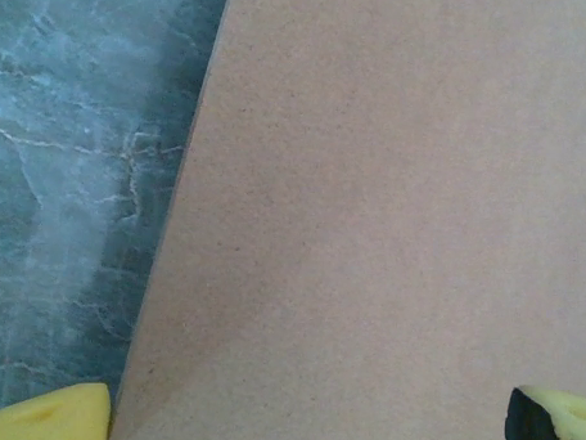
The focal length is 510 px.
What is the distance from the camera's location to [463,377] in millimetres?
178

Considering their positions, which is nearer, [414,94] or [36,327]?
[36,327]

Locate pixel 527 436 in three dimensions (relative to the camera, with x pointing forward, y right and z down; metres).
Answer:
(0.092, 0.044, 0.041)

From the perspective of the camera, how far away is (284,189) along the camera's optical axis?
0.431 ft

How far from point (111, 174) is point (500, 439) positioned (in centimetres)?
17.4

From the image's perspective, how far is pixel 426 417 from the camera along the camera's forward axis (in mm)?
167

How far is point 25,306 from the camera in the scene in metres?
0.11

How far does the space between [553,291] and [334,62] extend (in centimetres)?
14.4

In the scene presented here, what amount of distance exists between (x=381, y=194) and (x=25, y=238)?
0.09 m

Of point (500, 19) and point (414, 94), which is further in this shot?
point (500, 19)

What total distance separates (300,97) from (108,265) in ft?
0.21

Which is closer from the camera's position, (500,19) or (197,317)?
(197,317)

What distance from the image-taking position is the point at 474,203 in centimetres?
17.8

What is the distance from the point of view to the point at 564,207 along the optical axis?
21.5cm

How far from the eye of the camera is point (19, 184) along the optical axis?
107mm

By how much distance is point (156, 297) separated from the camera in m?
0.11

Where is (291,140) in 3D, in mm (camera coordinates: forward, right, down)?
(132, 0, -21)

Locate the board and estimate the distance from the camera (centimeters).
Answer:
(423,200), 16.2 centimeters
